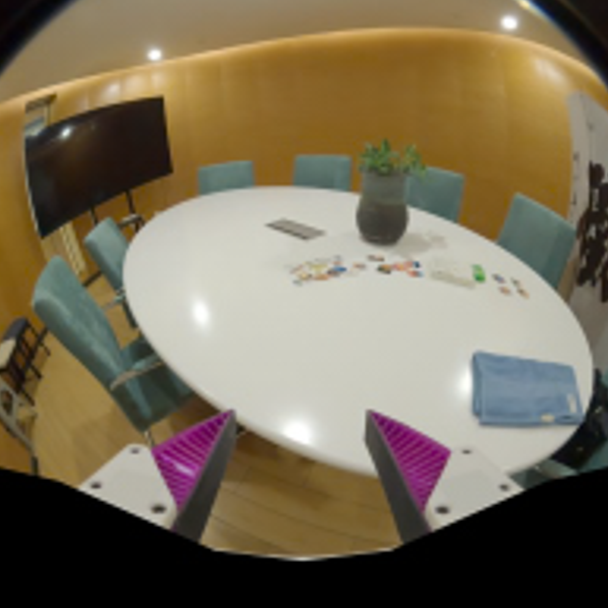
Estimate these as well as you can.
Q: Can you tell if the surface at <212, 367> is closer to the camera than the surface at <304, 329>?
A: yes
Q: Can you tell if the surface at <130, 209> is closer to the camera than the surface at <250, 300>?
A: no
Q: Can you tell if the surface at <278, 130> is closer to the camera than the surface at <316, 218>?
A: no
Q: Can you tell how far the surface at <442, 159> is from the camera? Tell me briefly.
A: The distance from the camera to the surface at <442, 159> is 2.46 metres.
